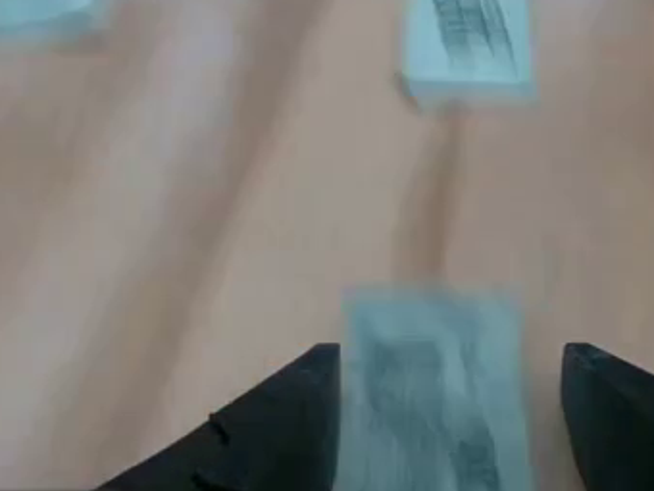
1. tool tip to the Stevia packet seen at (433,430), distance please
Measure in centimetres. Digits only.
1.1
